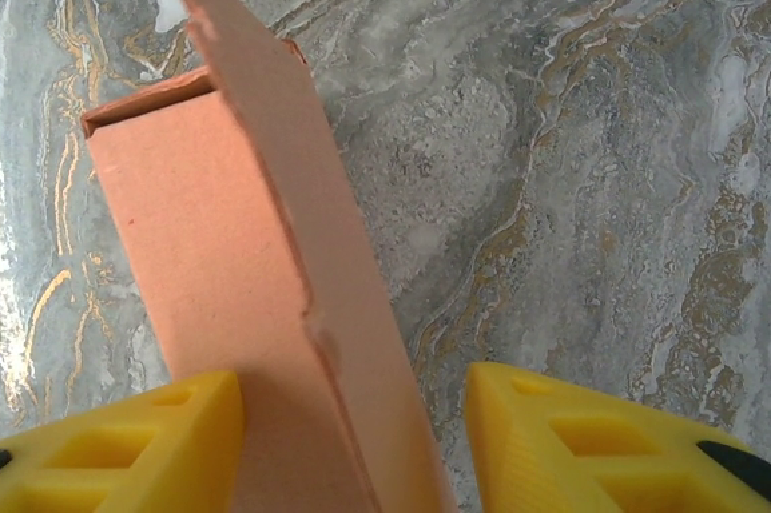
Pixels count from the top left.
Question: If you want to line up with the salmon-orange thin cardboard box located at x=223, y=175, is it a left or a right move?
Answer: left

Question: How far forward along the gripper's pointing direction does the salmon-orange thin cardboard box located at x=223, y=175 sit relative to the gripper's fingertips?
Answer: 1.2 centimeters

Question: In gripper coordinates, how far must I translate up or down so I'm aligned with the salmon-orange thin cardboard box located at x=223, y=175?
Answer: up 3.7 centimeters

